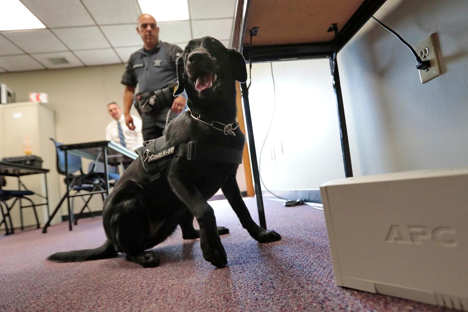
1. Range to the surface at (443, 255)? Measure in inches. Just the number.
20.6
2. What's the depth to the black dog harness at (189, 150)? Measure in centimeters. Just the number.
91.0
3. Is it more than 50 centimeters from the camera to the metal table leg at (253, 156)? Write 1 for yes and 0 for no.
1
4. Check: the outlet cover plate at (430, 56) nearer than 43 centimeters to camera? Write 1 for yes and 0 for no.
0
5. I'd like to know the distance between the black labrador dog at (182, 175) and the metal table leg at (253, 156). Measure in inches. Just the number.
13.2
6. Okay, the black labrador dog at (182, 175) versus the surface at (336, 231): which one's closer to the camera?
surface at (336, 231)
